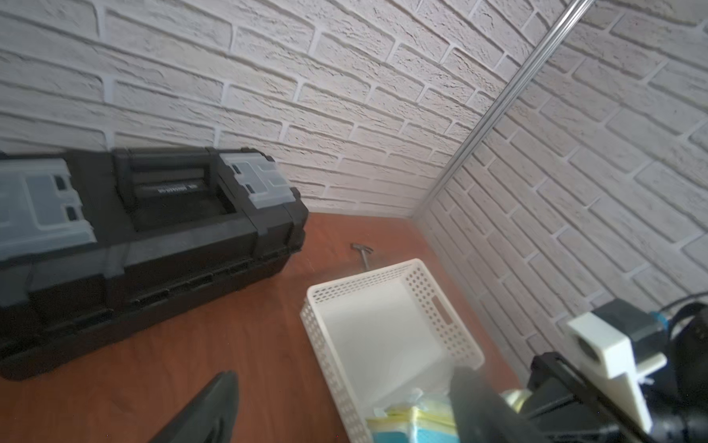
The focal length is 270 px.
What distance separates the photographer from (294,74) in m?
0.524

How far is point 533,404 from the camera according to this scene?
22.8 centimetres

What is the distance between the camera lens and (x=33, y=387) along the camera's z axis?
0.999 ft

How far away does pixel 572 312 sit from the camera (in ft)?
2.217

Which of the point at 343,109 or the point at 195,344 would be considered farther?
the point at 343,109

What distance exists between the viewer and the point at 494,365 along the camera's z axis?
2.340 ft

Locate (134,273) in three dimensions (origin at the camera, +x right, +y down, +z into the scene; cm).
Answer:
(-25.6, 5.7, 30.3)

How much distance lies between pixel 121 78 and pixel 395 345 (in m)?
0.672

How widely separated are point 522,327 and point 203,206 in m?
0.842

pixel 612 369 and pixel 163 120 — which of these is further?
pixel 163 120

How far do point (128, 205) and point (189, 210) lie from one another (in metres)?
0.067

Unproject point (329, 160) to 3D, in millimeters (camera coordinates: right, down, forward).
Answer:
(-68, -151, 713)

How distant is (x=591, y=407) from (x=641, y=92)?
2.316ft

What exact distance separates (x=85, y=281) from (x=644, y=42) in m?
1.053

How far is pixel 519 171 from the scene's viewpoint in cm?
78.5

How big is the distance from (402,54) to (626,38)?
510 mm

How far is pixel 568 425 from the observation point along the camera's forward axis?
0.211m

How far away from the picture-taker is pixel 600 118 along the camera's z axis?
0.653m

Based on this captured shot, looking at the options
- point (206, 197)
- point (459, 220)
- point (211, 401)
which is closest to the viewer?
point (211, 401)

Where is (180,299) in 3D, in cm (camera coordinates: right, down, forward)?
(-25.7, 10.7, 38.5)

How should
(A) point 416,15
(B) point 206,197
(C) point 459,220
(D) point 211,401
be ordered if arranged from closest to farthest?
(D) point 211,401, (B) point 206,197, (A) point 416,15, (C) point 459,220

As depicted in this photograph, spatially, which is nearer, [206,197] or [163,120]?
[206,197]

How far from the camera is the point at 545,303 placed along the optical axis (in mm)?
720
